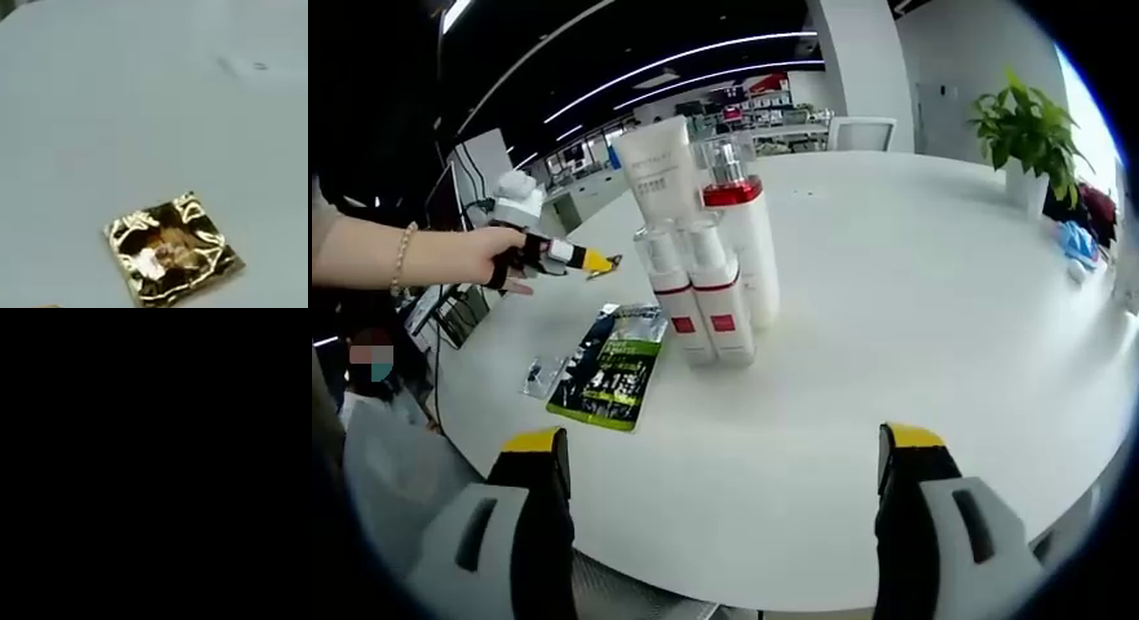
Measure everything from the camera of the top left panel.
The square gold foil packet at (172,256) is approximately 0.061 m in width.
